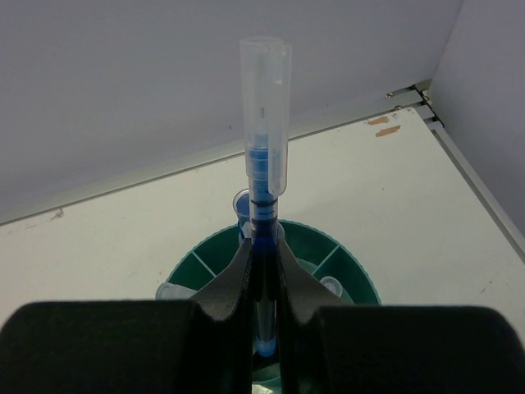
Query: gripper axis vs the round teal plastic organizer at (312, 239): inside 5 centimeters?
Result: no
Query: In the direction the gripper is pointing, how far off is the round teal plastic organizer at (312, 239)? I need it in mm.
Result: 45
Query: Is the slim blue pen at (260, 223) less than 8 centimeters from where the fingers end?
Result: yes
